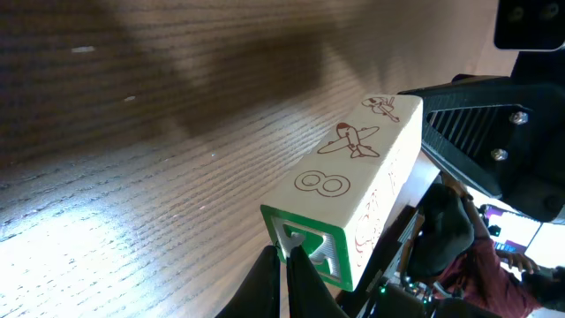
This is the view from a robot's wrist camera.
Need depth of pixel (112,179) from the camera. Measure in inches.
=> 3.7 in.
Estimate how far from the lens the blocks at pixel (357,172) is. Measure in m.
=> 0.101 m.
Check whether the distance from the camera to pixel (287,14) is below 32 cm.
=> Yes.
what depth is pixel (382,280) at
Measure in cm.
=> 39.8 cm.
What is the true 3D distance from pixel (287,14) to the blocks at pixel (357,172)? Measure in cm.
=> 8.2 cm.
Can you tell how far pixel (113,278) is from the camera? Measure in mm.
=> 106 mm.
